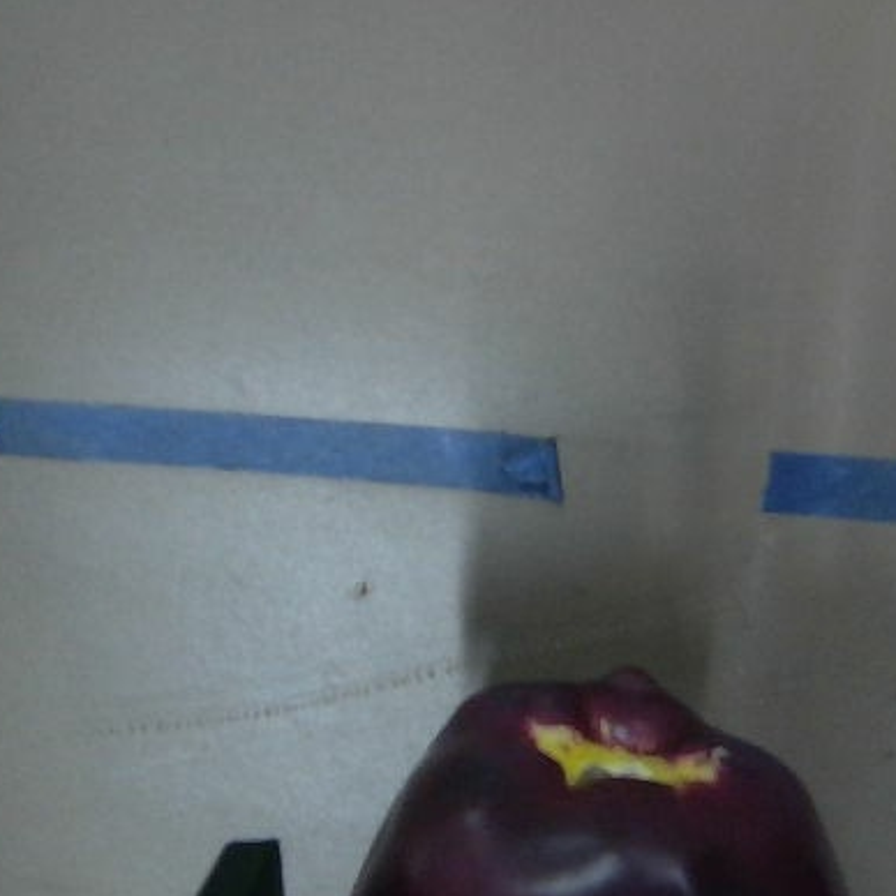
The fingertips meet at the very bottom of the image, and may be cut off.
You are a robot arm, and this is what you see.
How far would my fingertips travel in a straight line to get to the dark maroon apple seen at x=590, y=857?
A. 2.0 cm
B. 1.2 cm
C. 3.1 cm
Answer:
C. 3.1 cm
